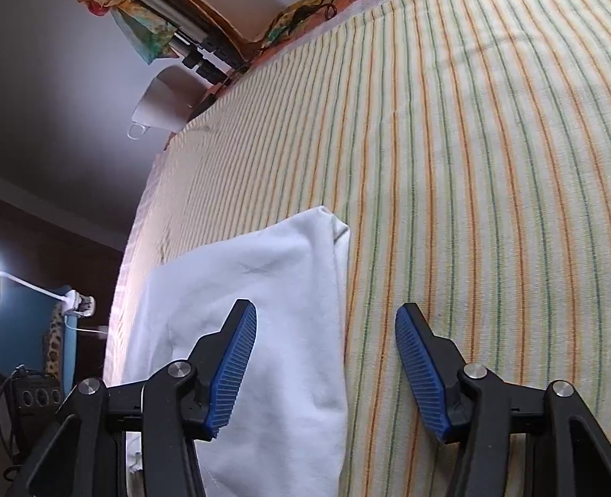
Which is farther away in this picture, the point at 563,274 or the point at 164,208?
It's the point at 164,208.
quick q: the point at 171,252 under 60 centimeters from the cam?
Yes
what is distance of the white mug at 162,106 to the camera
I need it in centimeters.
Estimated at 46.9 centimeters.
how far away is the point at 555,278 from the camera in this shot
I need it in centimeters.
About 8.7 centimeters.
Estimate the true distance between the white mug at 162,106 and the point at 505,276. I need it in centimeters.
55.0 centimeters or so.
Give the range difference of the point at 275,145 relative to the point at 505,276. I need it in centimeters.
14.1 centimeters more distance.
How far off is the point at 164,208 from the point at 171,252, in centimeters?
About 10.6 centimeters.
